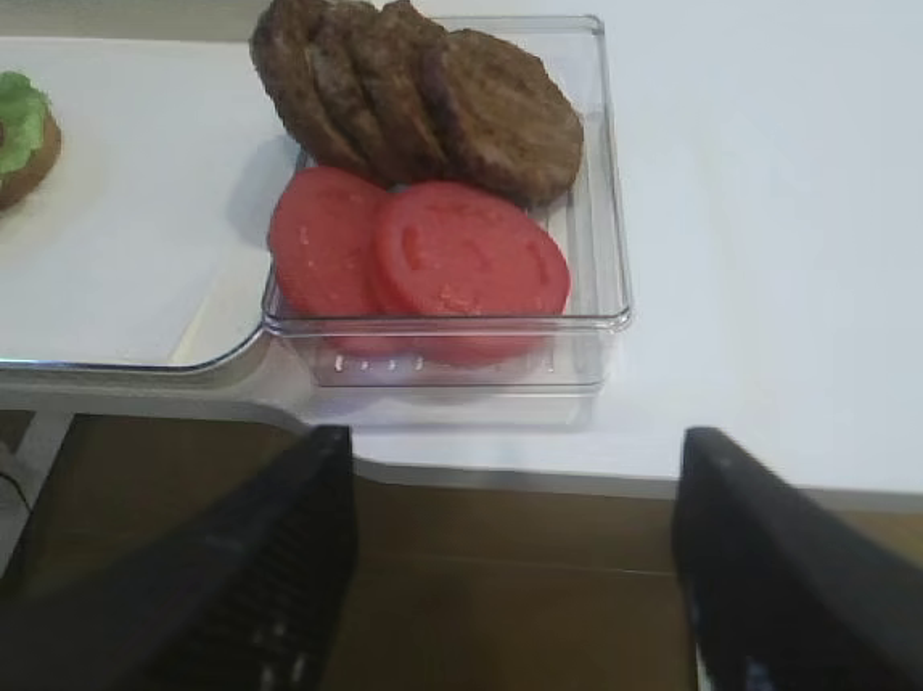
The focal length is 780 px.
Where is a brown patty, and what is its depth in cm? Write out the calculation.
Pixel: (508, 126)
Edge pixels: (447, 38), (554, 197)
Size in the image = √((554 - 447)² + (197 - 38)²) = 192 px
True size ≈ 8.4 cm
Depth = focal length × true size / size in the image = 780 × 8.4 / 192 = 34.1 cm
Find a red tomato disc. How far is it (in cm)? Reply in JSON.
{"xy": [324, 219], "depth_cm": 30.7}
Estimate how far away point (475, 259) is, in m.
0.321
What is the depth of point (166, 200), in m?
0.382
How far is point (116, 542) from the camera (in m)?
1.168
